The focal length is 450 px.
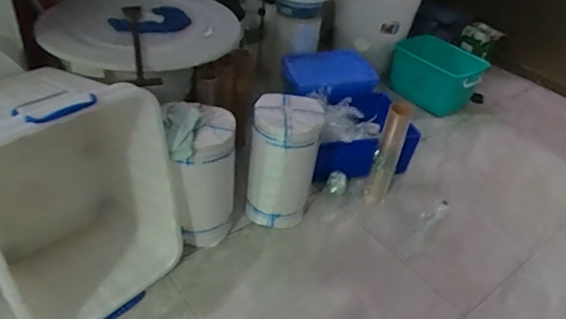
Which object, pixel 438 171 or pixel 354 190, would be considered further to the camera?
pixel 438 171

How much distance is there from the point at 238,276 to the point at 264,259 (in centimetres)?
12.6

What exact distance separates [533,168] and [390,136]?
1.03 meters

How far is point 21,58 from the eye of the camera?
1.66 metres

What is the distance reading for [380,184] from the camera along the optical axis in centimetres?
200.1

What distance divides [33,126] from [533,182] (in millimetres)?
2233

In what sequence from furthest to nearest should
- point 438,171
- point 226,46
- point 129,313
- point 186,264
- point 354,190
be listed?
point 438,171 → point 354,190 → point 226,46 → point 186,264 → point 129,313

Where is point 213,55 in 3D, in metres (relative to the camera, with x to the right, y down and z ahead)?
(-0.284, -0.425, 1.844)

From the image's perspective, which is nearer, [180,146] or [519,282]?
[180,146]

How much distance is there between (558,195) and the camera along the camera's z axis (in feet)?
7.27

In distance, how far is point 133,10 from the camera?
6.218 ft

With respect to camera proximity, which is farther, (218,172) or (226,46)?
(226,46)

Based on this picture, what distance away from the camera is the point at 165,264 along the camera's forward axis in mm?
1637

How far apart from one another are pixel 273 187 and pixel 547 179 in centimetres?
151.1

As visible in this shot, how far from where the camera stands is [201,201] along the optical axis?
1.65 metres

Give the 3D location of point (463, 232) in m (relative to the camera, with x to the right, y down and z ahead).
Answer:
(0.772, 0.313, 1.928)

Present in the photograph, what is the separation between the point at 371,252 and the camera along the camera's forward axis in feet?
5.96

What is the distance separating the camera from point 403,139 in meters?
1.86

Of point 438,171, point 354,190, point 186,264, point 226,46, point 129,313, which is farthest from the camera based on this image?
point 438,171

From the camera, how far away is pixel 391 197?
199.2 cm

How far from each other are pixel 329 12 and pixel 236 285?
184.1 cm

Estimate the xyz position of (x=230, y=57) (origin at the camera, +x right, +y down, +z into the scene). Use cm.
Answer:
(-22.7, -44.6, 196.2)

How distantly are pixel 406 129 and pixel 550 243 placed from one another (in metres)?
0.85
